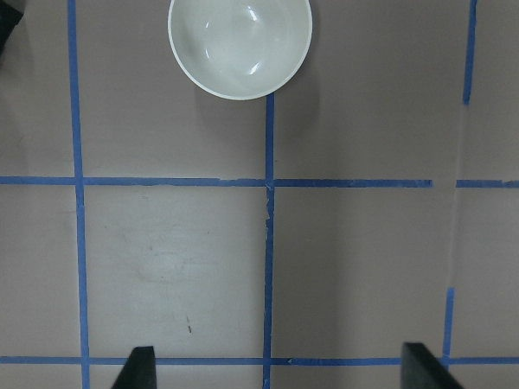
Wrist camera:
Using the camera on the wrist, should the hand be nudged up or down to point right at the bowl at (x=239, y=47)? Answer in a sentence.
In my own camera frame, to point at the bowl at (x=239, y=47) I have to go up.
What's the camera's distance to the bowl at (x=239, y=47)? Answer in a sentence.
The bowl at (x=239, y=47) sits 48.9 centimeters from the camera.
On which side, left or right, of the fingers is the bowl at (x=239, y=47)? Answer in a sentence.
Horizontally, the bowl at (x=239, y=47) is offset from the gripper to the left.
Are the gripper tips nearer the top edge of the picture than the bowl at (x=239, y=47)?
No.
